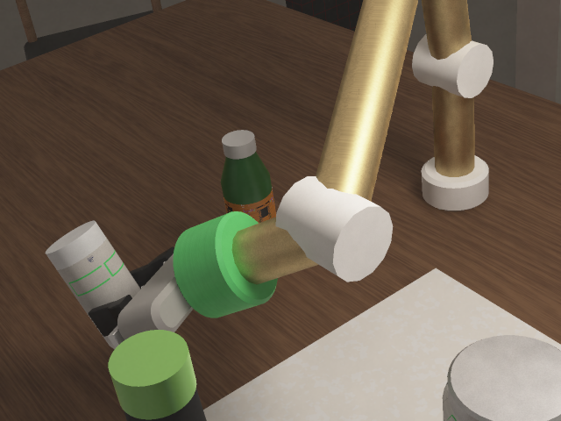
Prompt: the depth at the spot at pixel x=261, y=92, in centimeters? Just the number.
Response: 118.5

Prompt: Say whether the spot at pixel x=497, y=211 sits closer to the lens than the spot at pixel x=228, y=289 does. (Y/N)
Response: N

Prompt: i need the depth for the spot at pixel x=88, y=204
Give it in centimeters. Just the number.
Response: 100.2

